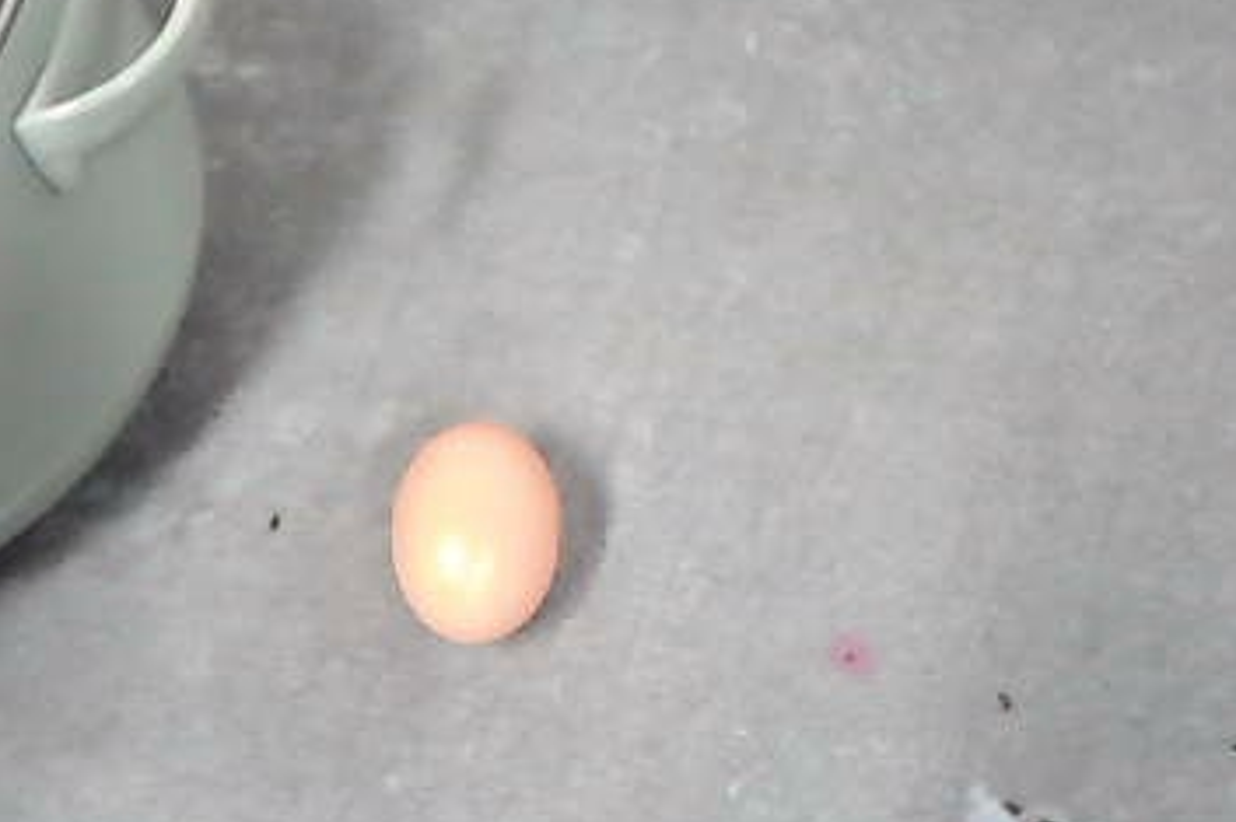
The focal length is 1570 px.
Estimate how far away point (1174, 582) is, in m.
0.38
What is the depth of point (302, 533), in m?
0.43
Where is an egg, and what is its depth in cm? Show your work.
Position in the image: (481, 501)
Edge pixels: (477, 424), (477, 641)
Size in the image = 641 - 424 = 217 px
Actual size ≈ 5.5 cm
Distance from the camera = focal length × actual size / size in the image = 1570 × 5.5 / 217 = 39.8 cm
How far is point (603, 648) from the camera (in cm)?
40.1
